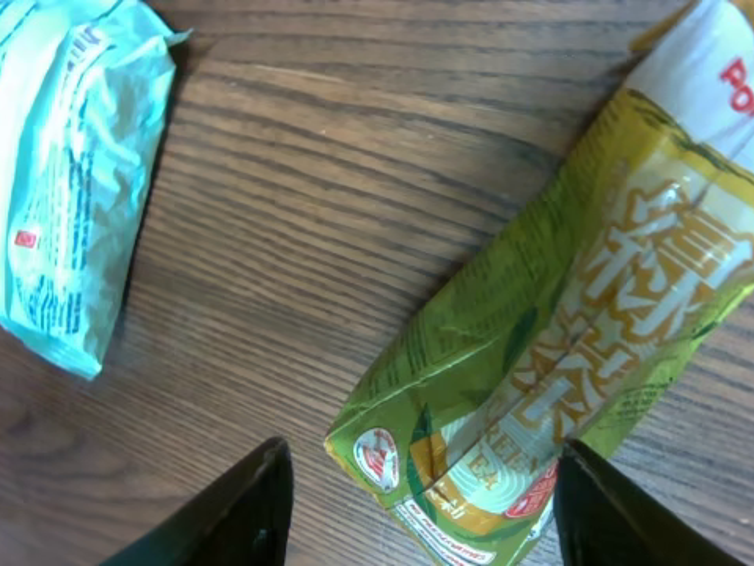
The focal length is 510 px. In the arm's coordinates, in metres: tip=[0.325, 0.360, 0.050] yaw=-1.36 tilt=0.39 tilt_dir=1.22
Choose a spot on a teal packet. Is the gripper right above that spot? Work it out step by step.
Teal packet: at (36, 186)
Where the gripper would land: (444, 428)
Offset right in the image ≈ -0.135 m
Offset up in the image ≈ 0.047 m
Image right, in the arm's axes = (cos(yaw), sin(yaw)) = (cos(-1.36), sin(-1.36)) = (0.209, -0.978)
Image up, in the arm's axes = (-sin(yaw), cos(yaw)) = (0.978, 0.209)
Move = offset right · image right + offset up · image up = -0.135 · (0.209, -0.978) + 0.047 · (0.978, 0.209) = (0.018, 0.142) m
New position = tip + move = (0.325, 0.360) + (0.018, 0.142) = (0.343, 0.502) m
Distance to move = √(0.018² + 0.142²) = 0.143 m
Lined up (within 0.02 m)? 0.143 ≥ 0.02, so no
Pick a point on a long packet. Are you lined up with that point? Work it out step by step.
Long packet: at (720, 194)
Where the gripper would land: (444, 428)
Offset right in the image ≈ 0.047 m
Offset up in the image ≈ 0.050 m
Image right, in the arm's axes = (cos(yaw), sin(yaw)) = (cos(-1.36), sin(-1.36)) = (0.209, -0.978)
Image up, in the arm's axes = (-sin(yaw), cos(yaw)) = (0.978, 0.209)
Move = offset right · image right + offset up · image up = 0.047 · (0.209, -0.978) + 0.050 · (0.978, 0.209) = (0.059, -0.036) m
New position = tip + move = (0.325, 0.360) + (0.059, -0.036) = (0.384, 0.324) m
Distance to move = √(0.059² + (-0.036)²) = 0.069 m
Lined up (within 0.02 m)? 0.069 ≥ 0.02, so no
